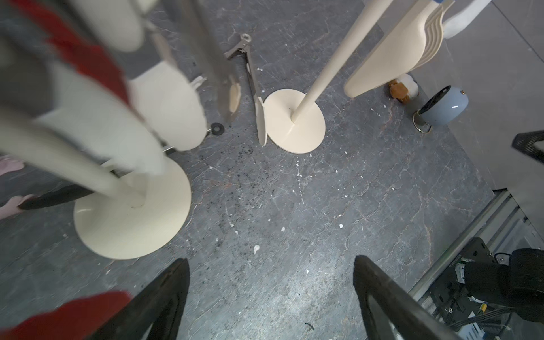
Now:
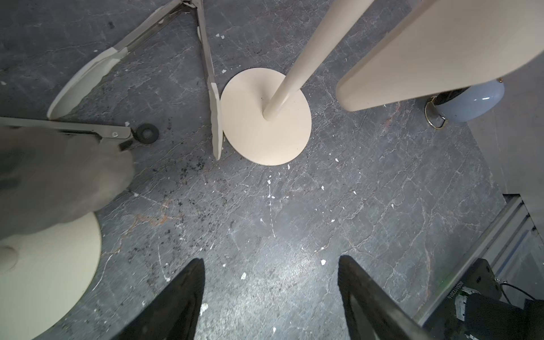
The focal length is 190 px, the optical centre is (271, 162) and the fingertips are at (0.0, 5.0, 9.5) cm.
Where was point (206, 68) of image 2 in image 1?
[254, 88]
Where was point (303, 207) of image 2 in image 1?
[323, 184]
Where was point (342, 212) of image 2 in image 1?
[353, 190]
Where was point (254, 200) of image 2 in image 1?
[287, 177]
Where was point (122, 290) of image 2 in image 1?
[203, 229]
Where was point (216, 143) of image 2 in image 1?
[261, 136]
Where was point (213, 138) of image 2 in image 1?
[258, 134]
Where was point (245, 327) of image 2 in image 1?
[286, 266]
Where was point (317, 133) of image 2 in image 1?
[330, 133]
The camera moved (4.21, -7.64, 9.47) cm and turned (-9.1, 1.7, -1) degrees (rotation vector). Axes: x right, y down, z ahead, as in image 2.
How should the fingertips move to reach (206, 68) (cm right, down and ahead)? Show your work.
Match in image 1: (254, 88)
Lens distortion: small
With the camera's turn undone = (254, 88) rotated by (9.1, -1.7, 1) degrees = (248, 50)
Shift in x = 248 - 206 = 42 px
Pixels from centre = 248 - 271 = -23 px
Depth = (focal length × move right - pixels from centre × move ahead) / shift = (190 × 4.21 - (-23) × 9.47) / 42 = (799.9 - (-217.81)) / 42 = 1017.71 / 42 = 24.2 cm
Right of the camera ≈ -8.3 cm
Down from the camera ≈ -11.2 cm
Offset = (right, down, depth) - fingertips = (-8.3, -11.2, 24.2) - (0.0, 5.0, 9.5) = (-8.3, -16.2, 14.7) cm
If I closed now, would that point be between the fingertips? no
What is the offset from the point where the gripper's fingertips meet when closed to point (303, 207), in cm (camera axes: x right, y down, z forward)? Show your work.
Match in image 1: (323, 184)
Lens distortion: small
With the camera's turn undone = (323, 184) rotated by (9.1, -1.7, 1) degrees = (317, 155)
Shift in y = 155 - 207 = -52 px
Pixels from centre = 155 - 162 = -7 px
Depth = (focal length × move down - pixels from centre × move ahead) / shift = (190 × (-7.64) - (-7) × 9.47) / (-52) = (-1451.6 - (-66.29)) / (-52) = -1385.31 / (-52) = 26.6 cm
Right of the camera ≈ 4.5 cm
Down from the camera ≈ 5.9 cm
Offset = (right, down, depth) - fingertips = (4.5, 5.9, 26.6) - (0.0, 5.0, 9.5) = (4.5, 0.9, 17.1) cm
If I closed now, would that point be between the fingertips? no
